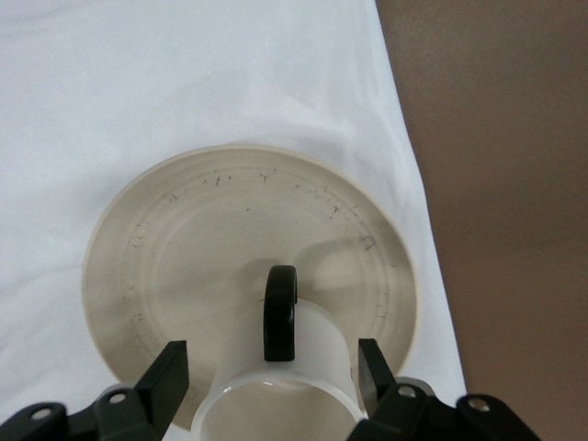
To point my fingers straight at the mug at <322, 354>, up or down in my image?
Down

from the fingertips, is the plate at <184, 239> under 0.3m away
Yes

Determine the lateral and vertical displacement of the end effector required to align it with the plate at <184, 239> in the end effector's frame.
Left: 0.07m, up: 0.04m

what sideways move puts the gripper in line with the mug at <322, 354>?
Right: 0.03m

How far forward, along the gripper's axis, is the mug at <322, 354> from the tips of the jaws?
0.03m

